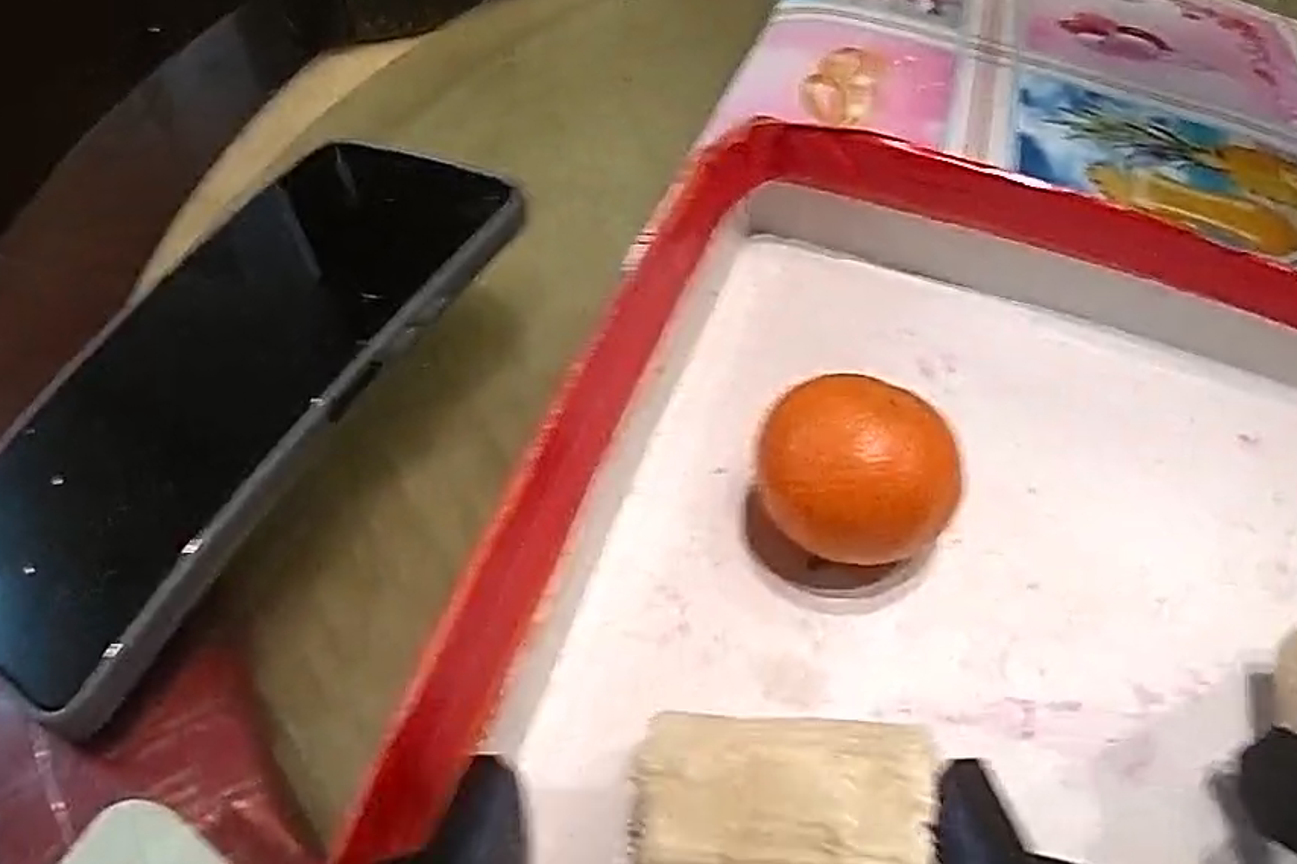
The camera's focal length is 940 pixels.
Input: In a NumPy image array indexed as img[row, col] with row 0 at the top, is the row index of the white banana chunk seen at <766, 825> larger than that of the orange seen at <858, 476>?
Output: yes
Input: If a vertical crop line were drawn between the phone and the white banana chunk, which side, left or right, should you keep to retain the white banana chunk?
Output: right
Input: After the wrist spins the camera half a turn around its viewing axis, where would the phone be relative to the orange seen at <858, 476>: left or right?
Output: right
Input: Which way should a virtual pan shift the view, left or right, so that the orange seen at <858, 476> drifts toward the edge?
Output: left
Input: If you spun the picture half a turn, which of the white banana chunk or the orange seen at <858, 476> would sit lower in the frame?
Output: the orange
